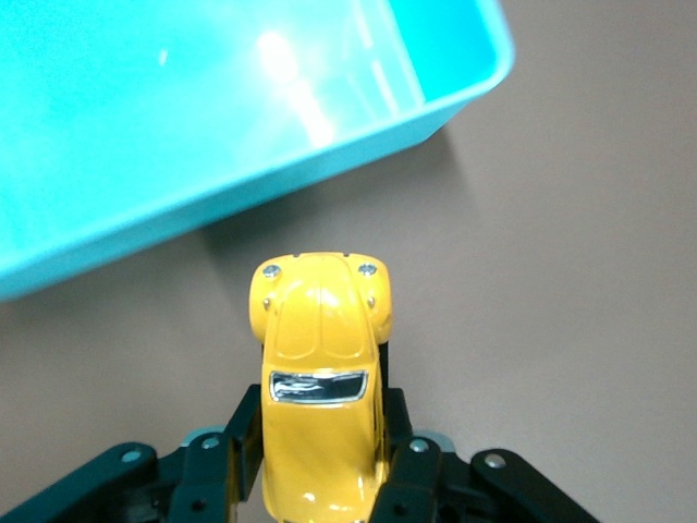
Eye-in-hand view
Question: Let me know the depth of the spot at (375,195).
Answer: It's 11.0 in away.

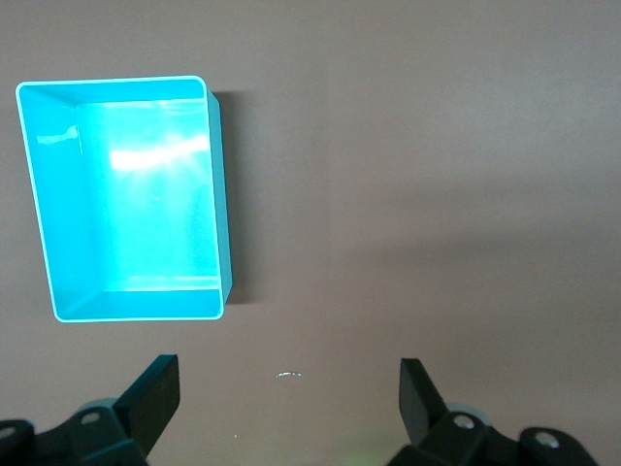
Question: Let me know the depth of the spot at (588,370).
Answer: It's 25.5 in away.

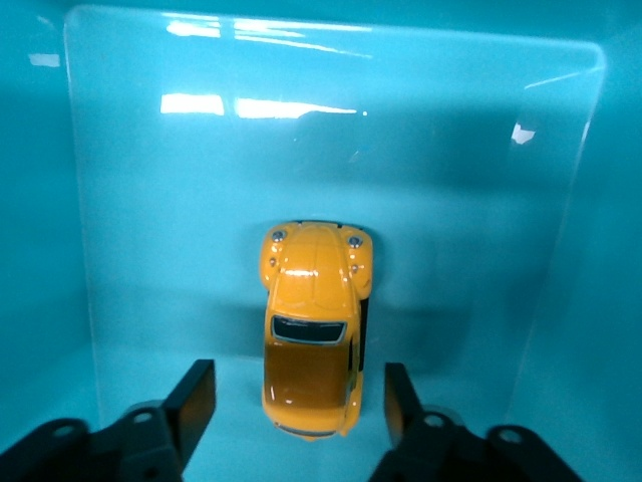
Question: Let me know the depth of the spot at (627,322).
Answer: It's 5.0 in away.

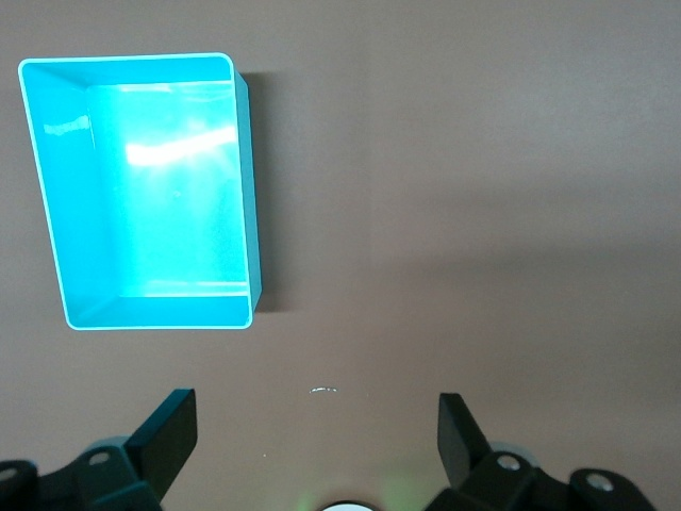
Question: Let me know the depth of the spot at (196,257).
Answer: It's 23.8 in away.

